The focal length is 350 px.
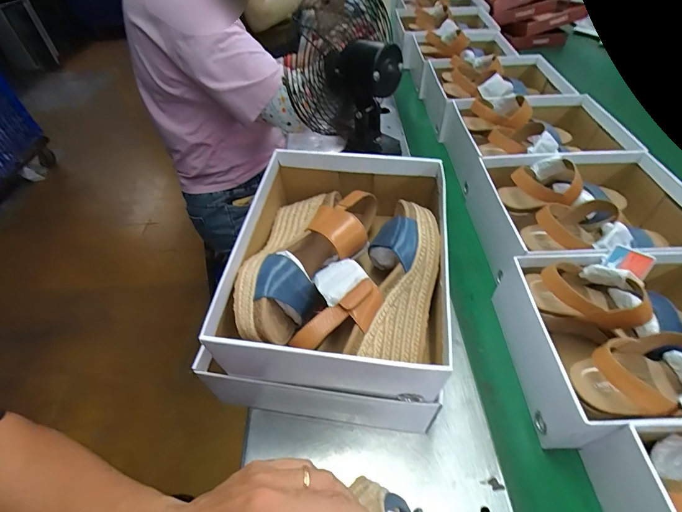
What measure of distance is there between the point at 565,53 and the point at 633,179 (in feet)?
2.98

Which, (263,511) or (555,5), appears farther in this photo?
(555,5)

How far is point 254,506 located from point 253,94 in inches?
25.20

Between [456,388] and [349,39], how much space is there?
52.6cm

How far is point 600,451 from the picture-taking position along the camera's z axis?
0.39m

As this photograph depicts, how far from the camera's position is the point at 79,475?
0.24 meters

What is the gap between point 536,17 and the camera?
4.021 ft

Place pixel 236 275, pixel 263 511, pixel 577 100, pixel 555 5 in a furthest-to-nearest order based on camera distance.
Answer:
pixel 555 5 > pixel 577 100 > pixel 236 275 > pixel 263 511

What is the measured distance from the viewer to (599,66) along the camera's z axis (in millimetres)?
1273

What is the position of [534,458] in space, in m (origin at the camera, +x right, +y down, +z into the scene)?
(0.223, 0.233, 0.403)

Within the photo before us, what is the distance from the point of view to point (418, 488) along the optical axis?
15.46 inches

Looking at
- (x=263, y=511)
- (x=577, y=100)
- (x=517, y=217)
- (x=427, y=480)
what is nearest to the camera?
(x=263, y=511)

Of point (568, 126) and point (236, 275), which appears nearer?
point (236, 275)

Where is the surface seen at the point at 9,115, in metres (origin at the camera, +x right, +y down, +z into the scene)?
(-1.912, -0.810, 2.013)

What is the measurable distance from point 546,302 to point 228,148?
690 mm

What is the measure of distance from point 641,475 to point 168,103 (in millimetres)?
916

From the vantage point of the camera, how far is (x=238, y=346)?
0.29 meters

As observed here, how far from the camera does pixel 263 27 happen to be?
1334 millimetres

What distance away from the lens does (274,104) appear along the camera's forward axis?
2.048 ft

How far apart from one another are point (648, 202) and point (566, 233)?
22.8cm

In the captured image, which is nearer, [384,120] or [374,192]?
[374,192]

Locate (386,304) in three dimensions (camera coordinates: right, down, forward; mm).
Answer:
(46, 49, 356)

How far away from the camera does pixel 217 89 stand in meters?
0.63
